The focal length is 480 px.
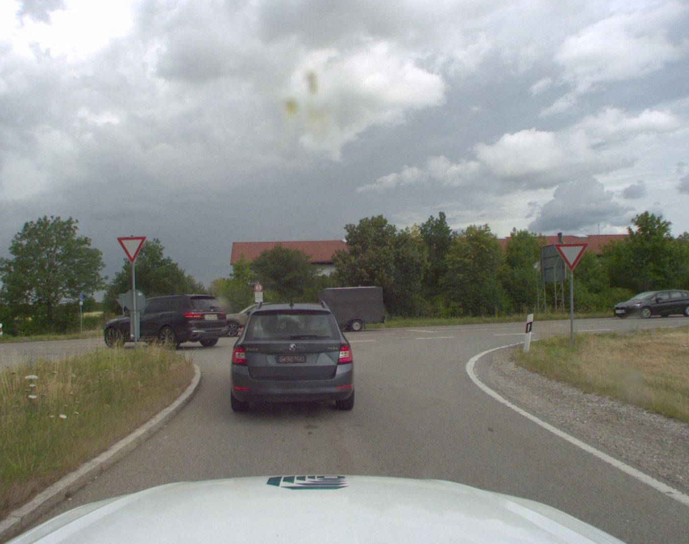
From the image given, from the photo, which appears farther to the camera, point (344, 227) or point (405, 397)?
point (344, 227)

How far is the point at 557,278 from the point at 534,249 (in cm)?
1344

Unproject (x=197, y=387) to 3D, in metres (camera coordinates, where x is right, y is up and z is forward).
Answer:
(-2.43, -1.86, 7.57)

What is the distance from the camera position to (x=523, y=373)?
9.33m

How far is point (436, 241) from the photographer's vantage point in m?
45.3

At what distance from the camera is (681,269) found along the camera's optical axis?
42477mm

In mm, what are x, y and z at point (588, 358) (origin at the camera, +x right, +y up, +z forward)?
(5616, -2004, 11715)

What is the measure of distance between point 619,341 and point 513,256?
30.7 metres

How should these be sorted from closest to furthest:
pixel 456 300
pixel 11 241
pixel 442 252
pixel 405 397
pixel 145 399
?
pixel 145 399
pixel 405 397
pixel 11 241
pixel 456 300
pixel 442 252

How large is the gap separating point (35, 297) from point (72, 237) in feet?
17.0

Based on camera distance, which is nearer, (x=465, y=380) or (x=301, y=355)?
(x=301, y=355)

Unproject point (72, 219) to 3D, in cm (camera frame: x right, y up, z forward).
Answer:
(-2023, 387, 3388)

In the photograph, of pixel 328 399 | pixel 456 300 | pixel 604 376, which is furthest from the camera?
pixel 456 300

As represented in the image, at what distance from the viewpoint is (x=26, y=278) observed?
2978cm

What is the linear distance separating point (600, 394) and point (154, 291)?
47455mm

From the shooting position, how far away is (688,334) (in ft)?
50.8

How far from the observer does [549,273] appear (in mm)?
33813

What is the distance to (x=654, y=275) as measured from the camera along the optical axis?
41.6m

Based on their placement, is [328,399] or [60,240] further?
[60,240]

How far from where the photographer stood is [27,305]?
32573 millimetres

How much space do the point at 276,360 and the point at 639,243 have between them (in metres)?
43.9

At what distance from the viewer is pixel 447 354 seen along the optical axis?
12.2 metres

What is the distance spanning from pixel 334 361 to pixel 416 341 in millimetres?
10412
